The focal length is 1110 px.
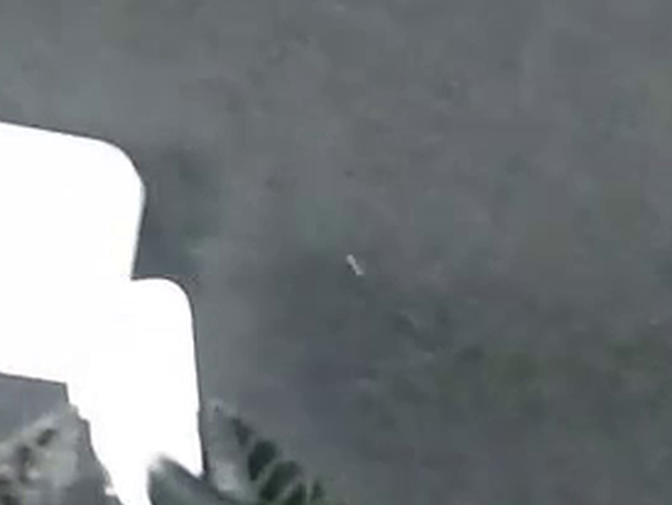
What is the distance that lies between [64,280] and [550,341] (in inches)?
3.04

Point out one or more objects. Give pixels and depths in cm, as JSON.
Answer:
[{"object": "plug", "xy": [145, 378], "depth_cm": 12.4}]

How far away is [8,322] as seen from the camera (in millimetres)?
134

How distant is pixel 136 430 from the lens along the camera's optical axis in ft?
0.40

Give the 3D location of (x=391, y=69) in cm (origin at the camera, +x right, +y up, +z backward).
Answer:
(0.8, 2.7, -16.6)

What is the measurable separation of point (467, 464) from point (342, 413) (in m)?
0.02

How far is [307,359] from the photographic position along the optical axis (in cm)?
16.7

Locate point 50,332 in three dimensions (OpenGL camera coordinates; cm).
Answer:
(-3.5, -1.0, -13.3)

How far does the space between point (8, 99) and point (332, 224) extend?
5.1 cm

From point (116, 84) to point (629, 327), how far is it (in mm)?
85

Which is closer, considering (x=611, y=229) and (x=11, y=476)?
(x=11, y=476)

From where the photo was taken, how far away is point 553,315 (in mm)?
173

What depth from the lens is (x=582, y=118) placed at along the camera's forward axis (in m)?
0.17

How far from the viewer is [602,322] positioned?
0.17m

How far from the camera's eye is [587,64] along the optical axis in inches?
6.71

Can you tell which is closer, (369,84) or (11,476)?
(11,476)

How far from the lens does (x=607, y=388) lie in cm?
17.5
